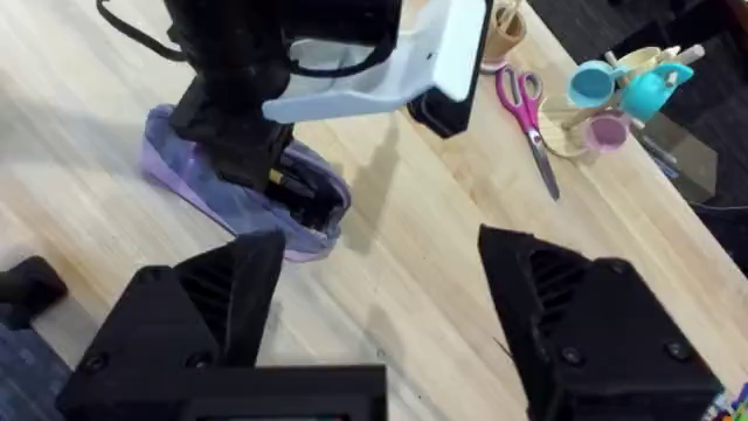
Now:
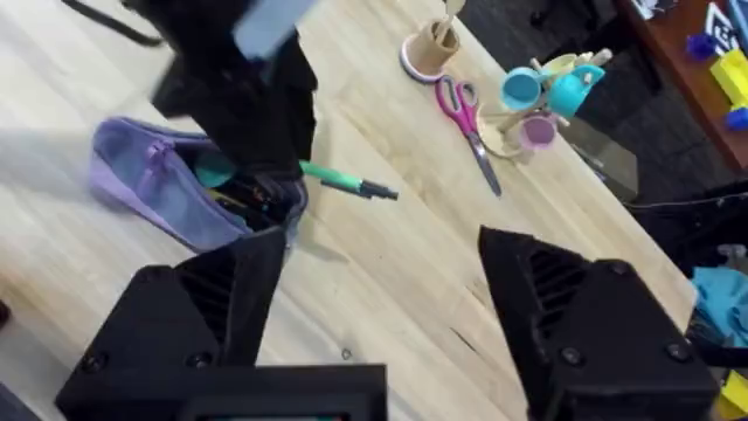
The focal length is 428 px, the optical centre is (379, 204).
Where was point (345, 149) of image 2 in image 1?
[394, 142]
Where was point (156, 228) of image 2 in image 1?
[201, 214]
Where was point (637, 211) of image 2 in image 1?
[711, 213]
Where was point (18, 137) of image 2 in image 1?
[79, 119]
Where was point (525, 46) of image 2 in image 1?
[599, 25]
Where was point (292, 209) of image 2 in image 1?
[335, 206]
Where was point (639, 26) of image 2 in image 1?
[738, 8]
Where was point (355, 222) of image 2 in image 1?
[400, 219]
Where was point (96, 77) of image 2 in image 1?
[152, 61]
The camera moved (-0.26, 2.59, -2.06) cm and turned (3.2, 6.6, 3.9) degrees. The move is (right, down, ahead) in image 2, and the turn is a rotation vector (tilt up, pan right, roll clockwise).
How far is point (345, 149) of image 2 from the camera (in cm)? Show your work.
Same point in image 1: (394, 142)
Lens distortion: small
With the camera's turn undone = (394, 142) rotated by (-3.2, -6.6, -3.9) degrees = (341, 167)
Parallax in y = 167 − 149 = 18 px
Pixels from centre = 167 − 204 = -37 px
Depth = (focal length × move down − pixels from centre × move ahead) ÷ parallax = (428 × 2.59 − (-37) × (-2.06)) ÷ 18 = (1108.52 − 76.22) ÷ 18 = 1032.3 ÷ 18 = 57.3 cm
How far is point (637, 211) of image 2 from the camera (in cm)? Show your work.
Same point in image 1: (711, 213)
Lens distortion: small
With the camera's turn undone = (711, 213) rotated by (-3.2, -6.6, -3.9) degrees = (639, 216)
Parallax in y = 216 − 211 = 5 px, too small to triangulate
Depth ≈ 215.8 cm
